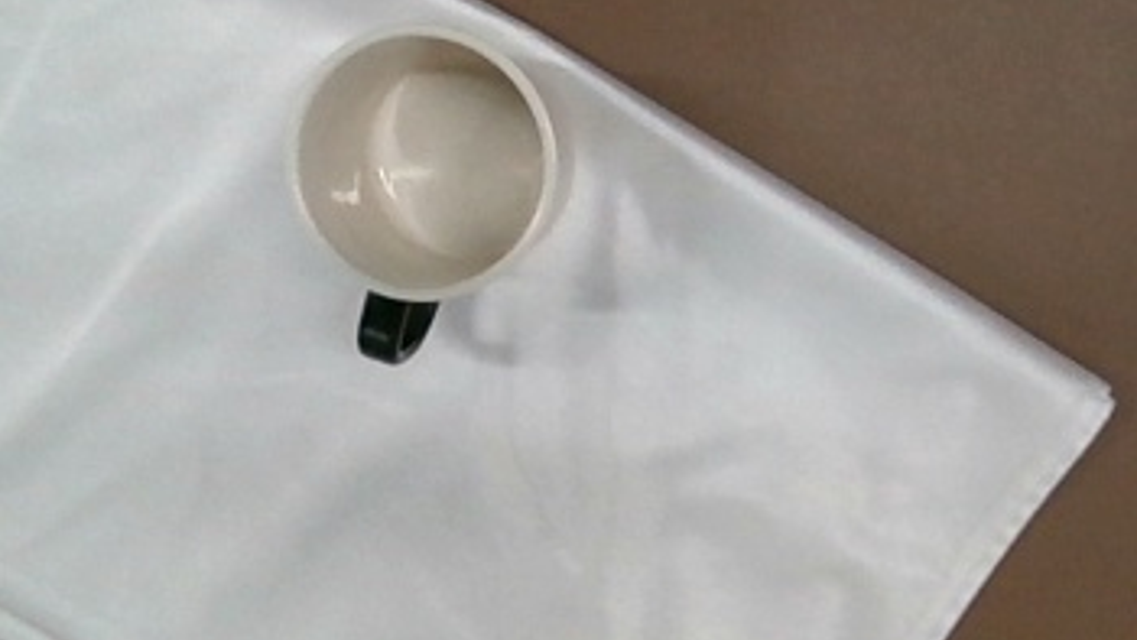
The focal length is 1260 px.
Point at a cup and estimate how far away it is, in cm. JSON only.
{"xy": [430, 167], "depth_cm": 51.3}
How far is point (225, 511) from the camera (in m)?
0.534
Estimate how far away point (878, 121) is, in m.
0.512
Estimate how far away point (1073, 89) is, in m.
0.509
